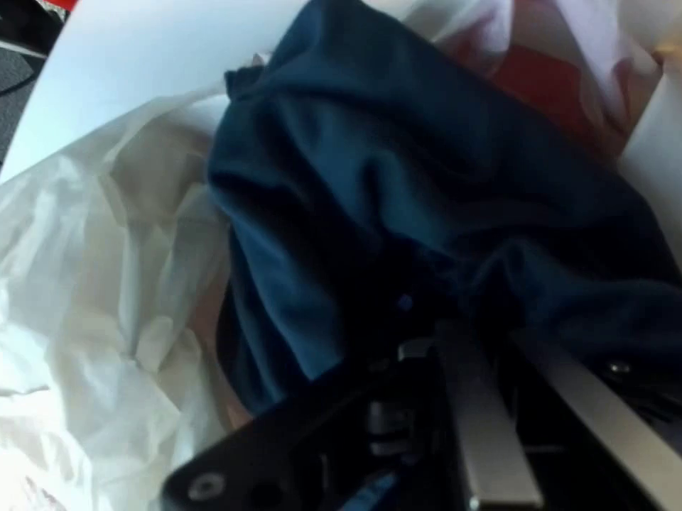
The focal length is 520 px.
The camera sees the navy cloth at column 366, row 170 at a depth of 14 centimetres.
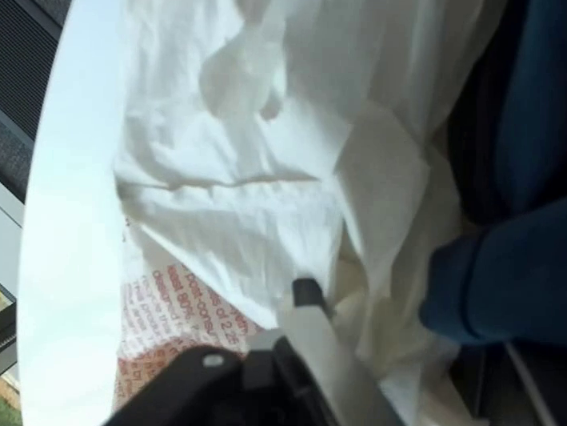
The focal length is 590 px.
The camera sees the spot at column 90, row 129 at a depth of 24 centimetres.
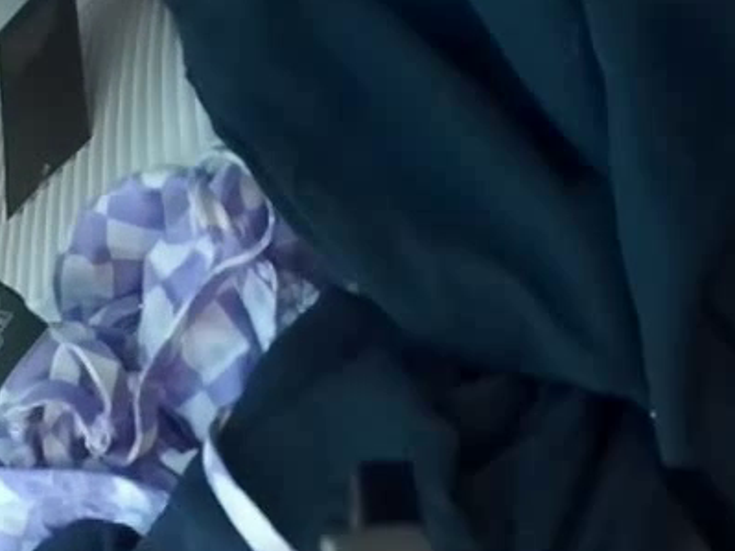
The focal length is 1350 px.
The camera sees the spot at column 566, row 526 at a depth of 27 centimetres.
